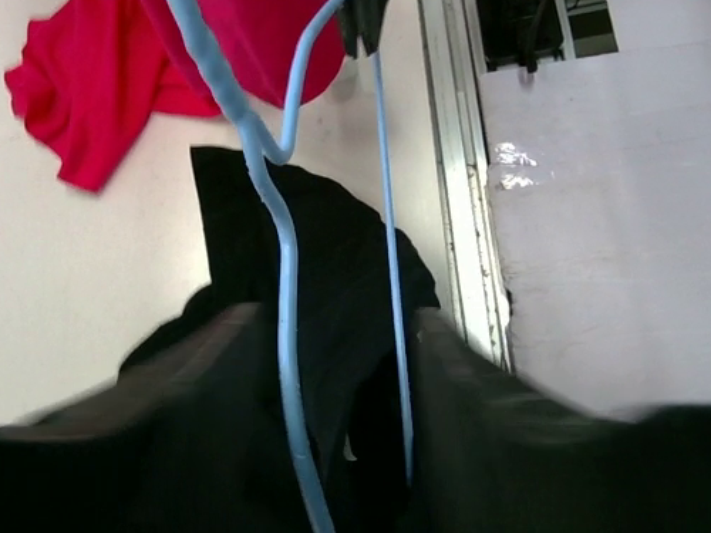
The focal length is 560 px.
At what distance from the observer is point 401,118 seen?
524 mm

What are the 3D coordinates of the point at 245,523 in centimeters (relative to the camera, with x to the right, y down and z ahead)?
(-8.7, 20.3, 44.2)

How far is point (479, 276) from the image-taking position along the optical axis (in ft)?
1.56

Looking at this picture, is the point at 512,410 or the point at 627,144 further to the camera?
the point at 627,144

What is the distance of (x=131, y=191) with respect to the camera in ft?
1.89

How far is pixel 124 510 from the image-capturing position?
0.07 m

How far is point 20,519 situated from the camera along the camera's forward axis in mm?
52

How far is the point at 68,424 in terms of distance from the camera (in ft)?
0.24

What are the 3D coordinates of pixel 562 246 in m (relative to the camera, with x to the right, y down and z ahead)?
(0.172, -0.017, 0.463)

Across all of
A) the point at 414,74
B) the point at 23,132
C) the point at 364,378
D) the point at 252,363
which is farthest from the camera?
the point at 23,132

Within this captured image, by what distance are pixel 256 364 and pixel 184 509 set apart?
58 mm

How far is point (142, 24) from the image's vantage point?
59.3 cm

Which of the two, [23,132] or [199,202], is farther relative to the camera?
[23,132]

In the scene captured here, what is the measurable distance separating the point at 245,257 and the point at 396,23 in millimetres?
275

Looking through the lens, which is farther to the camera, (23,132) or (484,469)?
(23,132)

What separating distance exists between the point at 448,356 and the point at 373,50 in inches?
6.57

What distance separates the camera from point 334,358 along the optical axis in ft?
1.48

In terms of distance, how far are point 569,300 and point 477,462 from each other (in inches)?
16.31

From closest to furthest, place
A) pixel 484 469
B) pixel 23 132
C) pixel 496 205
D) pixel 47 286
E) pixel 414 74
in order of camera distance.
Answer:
pixel 484 469, pixel 496 205, pixel 414 74, pixel 47 286, pixel 23 132

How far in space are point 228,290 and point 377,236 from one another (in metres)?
0.14

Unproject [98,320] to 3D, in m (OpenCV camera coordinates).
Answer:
(-0.254, 0.053, 0.551)

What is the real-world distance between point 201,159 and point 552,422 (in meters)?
0.48

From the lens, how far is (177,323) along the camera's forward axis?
0.53 metres
